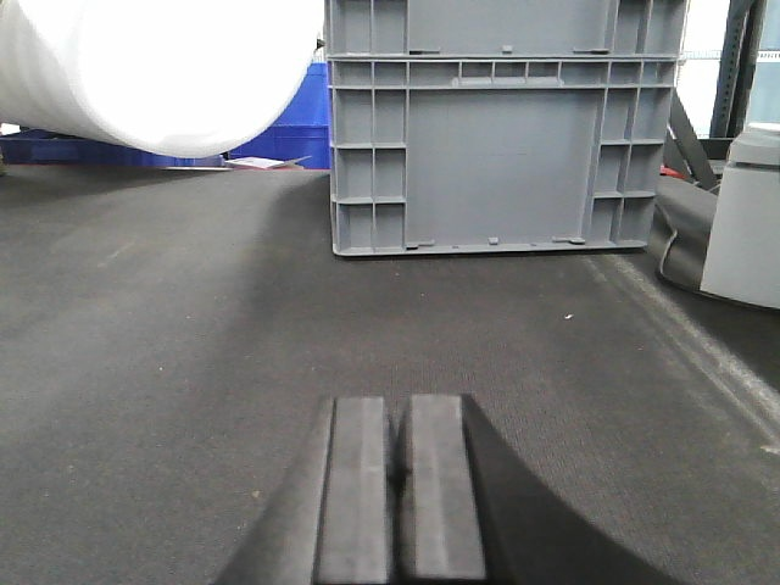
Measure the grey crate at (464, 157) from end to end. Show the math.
Physical size ≈ 39.2 cm
Edge pixels: (334, 157), (661, 157)
Apparent size = 661 − 334 = 327 px
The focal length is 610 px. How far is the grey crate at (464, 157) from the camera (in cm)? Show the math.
Distance from the camera = focal length × physical size / apparent size = 610 × 39.2 / 327 = 73.1 cm
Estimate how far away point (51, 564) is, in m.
0.30
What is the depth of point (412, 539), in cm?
7.5
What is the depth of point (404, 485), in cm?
8.5
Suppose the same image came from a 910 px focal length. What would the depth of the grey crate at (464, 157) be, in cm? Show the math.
Distance from the camera = focal length × physical size / apparent size = 910 × 39.2 / 327 = 109.1 cm
